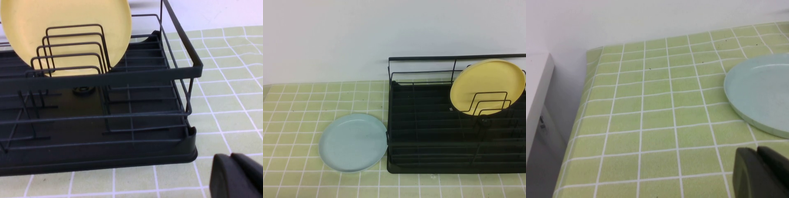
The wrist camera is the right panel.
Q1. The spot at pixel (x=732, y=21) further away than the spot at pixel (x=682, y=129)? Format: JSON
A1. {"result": true}

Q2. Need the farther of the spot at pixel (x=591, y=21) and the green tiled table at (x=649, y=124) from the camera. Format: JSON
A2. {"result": "spot at pixel (x=591, y=21)"}

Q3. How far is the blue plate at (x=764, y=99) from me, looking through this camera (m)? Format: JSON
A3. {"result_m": 0.379}

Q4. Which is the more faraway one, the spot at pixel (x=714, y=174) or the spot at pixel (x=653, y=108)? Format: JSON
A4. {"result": "spot at pixel (x=653, y=108)"}

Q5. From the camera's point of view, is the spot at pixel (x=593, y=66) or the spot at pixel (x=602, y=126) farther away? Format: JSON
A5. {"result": "spot at pixel (x=593, y=66)"}

